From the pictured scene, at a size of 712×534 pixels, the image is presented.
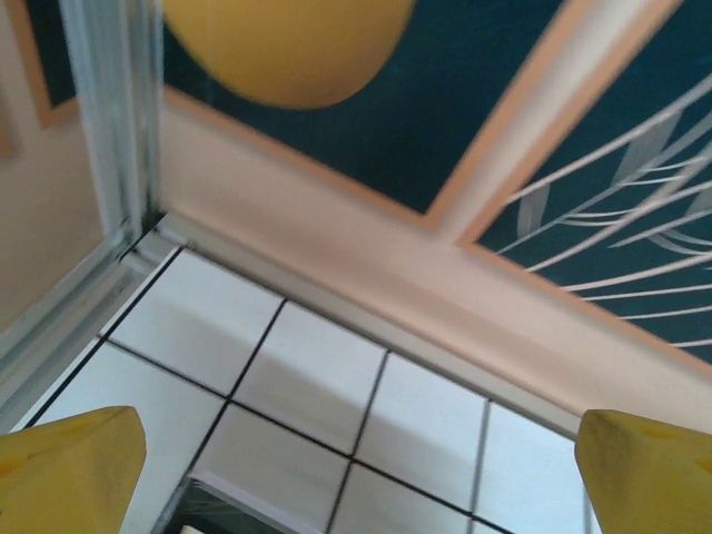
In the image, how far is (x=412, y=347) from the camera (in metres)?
0.396

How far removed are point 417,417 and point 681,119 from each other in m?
0.266

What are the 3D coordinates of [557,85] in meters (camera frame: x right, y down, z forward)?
(0.113, -0.102, 0.241)

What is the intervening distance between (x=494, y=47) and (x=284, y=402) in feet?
0.891

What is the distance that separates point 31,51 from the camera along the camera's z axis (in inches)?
9.94

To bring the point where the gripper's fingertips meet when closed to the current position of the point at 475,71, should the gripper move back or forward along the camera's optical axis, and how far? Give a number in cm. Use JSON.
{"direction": "forward", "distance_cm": 15.7}

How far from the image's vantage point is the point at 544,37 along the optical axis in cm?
22.8

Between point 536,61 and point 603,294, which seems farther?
point 603,294

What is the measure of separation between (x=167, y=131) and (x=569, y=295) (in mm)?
341

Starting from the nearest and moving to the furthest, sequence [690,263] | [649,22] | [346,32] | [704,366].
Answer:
[649,22] → [346,32] → [690,263] → [704,366]

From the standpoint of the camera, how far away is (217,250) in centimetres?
39.6

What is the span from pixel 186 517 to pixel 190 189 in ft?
0.844

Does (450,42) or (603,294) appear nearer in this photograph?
(450,42)

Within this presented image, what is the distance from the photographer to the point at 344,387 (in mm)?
352

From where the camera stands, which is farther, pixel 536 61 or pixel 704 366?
pixel 704 366

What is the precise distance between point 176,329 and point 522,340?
288 millimetres

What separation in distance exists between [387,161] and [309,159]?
0.060m

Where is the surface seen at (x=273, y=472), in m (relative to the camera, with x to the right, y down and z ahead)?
(-0.055, 0.138, 0.299)

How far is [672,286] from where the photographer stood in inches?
11.92

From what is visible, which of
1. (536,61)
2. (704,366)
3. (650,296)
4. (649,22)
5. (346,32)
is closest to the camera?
(649,22)

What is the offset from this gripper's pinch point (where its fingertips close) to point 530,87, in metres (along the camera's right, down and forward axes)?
(0.098, -0.137, 0.153)

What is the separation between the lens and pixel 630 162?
0.840ft

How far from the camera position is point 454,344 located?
0.408 meters

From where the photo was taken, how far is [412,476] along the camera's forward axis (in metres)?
0.327

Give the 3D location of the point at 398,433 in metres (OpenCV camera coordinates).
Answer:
(0.035, 0.128, 0.344)

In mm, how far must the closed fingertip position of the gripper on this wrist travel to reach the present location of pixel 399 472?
262

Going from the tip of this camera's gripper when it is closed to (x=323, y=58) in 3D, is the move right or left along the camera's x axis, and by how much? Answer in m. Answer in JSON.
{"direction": "left", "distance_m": 0.021}
